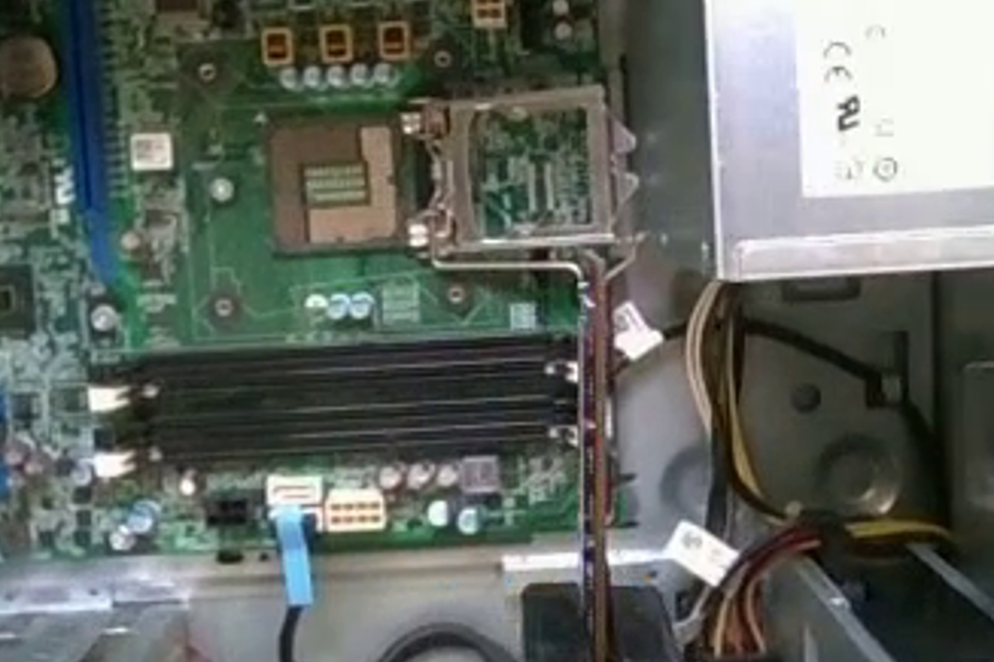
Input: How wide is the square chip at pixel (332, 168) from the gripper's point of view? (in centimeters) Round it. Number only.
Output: 4
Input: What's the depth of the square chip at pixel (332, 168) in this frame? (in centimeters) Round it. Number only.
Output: 38
